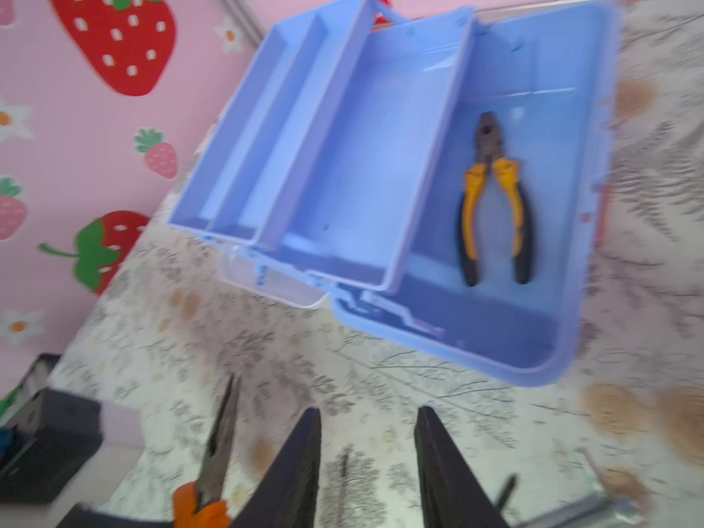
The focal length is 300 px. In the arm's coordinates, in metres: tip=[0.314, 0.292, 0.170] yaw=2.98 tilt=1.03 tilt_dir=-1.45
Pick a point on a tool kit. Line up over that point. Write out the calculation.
Tool kit: pixel (363, 183)
Where the gripper would land: (454, 427)
Gap right in the picture ≈ -0.035 m
Gap up in the picture ≈ 0.166 m
Picture right, in the arm's axes = (cos(yaw), sin(yaw)) = (cos(2.98), sin(2.98)) = (-0.987, 0.161)
Picture up, in the arm's axes = (-sin(yaw), cos(yaw)) = (-0.161, -0.987)
Move = gap right × picture right + gap up × picture up = -0.035 × (-0.987, 0.161) + 0.166 × (-0.161, -0.987) = (0.008, -0.169) m
Goal = tip + move = (0.314, 0.292) + (0.008, -0.169) = (0.322, 0.123) m
Length of the move = √(0.008² + (-0.169)²) = 0.169 m
Lined up to begin with (within 0.02 m)? 0.169 ≥ 0.02, so no
